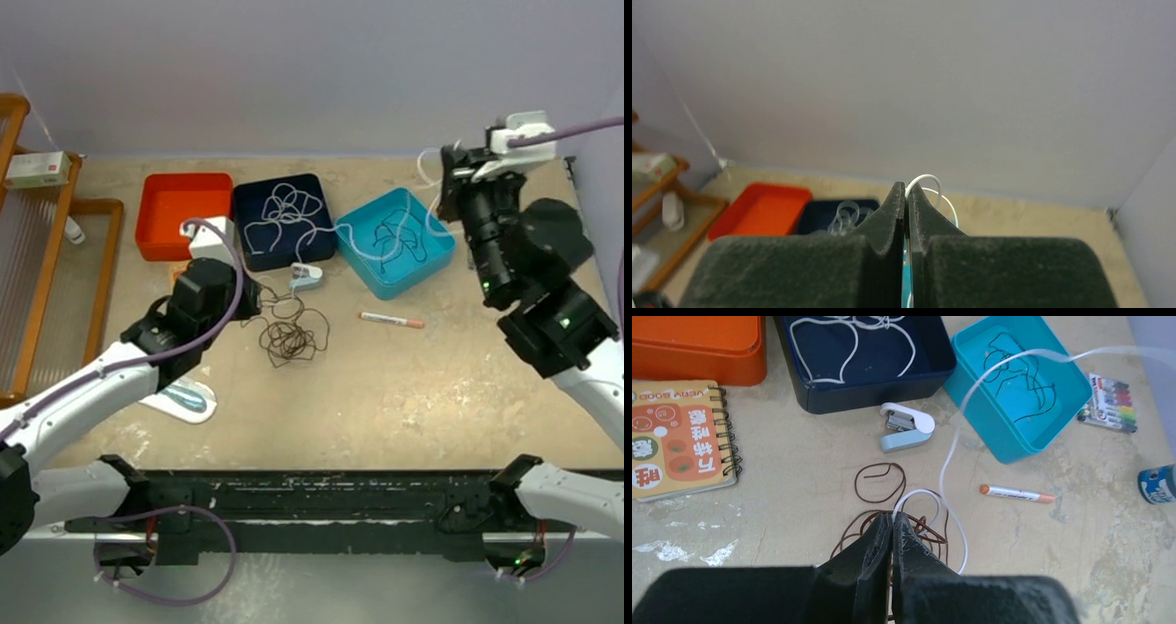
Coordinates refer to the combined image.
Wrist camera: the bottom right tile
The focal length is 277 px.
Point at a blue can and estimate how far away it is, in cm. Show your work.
Pixel: (1156, 484)
Edges: (1155, 467), (1159, 503)
Apparent size = sqrt((1159 - 1155)^2 + (503 - 467)^2) = 36 px
Actual size ≈ 6.2 cm
Distance from the camera = focal length * actual size / apparent size = 277 * 6.2 / 36 = 47.7 cm
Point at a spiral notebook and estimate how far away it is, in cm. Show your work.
Pixel: (680, 438)
Edges: (682, 381), (687, 494)
Apparent size = sqrt((687 - 682)^2 + (494 - 381)^2) = 113 px
Actual size ≈ 10.8 cm
Distance from the camera = focal length * actual size / apparent size = 277 * 10.8 / 113 = 26.5 cm
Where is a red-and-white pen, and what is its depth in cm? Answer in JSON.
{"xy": [1017, 493], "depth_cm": 37.5}
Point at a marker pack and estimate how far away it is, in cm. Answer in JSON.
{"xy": [1108, 403], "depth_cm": 49.7}
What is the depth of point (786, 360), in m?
0.311
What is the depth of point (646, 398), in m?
0.246
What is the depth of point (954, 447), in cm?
36.8
